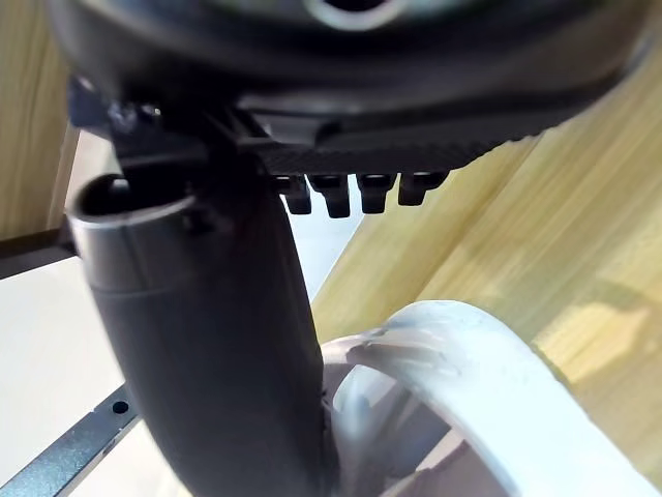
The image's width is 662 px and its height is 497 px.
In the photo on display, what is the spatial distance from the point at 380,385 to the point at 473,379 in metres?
0.043

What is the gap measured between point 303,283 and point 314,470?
0.049 metres

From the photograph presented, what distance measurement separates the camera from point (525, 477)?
10.3cm

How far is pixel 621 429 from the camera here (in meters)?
0.107

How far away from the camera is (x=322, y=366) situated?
0.085 meters

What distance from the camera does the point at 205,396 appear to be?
0.058 metres

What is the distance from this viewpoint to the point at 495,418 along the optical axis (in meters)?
0.120

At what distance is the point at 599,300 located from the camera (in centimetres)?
11.6

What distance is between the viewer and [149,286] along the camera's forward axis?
4.9cm

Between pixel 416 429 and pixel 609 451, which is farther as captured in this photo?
pixel 416 429

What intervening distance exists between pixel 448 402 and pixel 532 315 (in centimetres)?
5.3

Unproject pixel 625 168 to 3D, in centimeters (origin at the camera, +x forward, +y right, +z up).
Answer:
(12.1, 11.3, 3.3)

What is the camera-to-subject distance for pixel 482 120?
0.179ft

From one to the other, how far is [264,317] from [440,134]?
0.048 metres

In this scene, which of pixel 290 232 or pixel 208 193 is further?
pixel 290 232

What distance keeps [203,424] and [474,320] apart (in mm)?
129

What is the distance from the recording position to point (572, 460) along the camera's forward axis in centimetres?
10.8

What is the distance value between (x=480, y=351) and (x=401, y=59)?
0.130 m

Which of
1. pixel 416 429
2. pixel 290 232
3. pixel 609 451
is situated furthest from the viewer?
pixel 416 429

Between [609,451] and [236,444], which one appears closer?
[236,444]

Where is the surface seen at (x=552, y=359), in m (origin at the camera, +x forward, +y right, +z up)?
(0.126, 0.087, -0.043)

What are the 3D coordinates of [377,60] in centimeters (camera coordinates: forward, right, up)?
(4.5, 0.6, 2.8)

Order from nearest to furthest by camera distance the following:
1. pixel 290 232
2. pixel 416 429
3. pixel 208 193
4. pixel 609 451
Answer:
1. pixel 208 193
2. pixel 290 232
3. pixel 609 451
4. pixel 416 429
